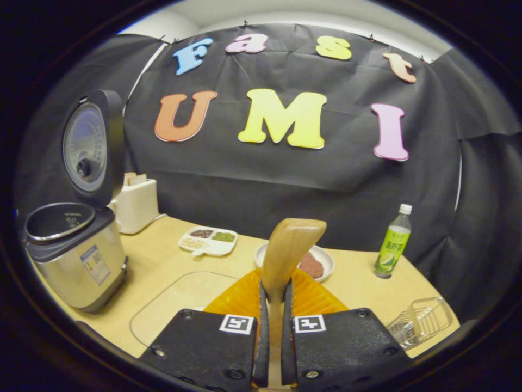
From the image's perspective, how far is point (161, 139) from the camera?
2.285 ft

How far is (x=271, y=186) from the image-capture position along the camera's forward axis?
26.96 inches

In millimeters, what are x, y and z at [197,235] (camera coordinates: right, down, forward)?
(-202, 138, 506)

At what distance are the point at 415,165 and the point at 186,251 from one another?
0.937 m

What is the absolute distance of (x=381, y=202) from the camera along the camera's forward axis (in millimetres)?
592

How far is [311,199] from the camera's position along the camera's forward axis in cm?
66.8

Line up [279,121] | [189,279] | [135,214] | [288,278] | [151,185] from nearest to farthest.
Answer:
1. [288,278]
2. [189,279]
3. [135,214]
4. [151,185]
5. [279,121]

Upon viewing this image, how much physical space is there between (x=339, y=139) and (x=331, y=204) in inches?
11.98

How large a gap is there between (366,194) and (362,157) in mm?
172

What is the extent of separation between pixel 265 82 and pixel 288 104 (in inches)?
6.80

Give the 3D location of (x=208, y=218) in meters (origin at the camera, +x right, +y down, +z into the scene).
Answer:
(-0.232, 0.113, 0.726)

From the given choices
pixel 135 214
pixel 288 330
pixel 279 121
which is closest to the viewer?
pixel 288 330

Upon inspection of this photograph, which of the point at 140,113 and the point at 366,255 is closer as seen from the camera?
the point at 366,255

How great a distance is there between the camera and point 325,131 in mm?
636

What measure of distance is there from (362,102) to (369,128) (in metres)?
0.156

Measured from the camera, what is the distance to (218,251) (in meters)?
0.434

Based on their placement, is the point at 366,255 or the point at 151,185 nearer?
the point at 366,255

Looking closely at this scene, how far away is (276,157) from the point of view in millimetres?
677

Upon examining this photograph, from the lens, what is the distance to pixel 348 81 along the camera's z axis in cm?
57.9

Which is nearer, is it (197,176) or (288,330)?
(288,330)

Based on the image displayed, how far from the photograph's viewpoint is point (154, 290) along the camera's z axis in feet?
0.800

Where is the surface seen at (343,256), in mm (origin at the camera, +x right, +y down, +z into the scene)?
(255, 213, 468)

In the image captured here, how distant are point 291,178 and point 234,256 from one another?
0.403 meters
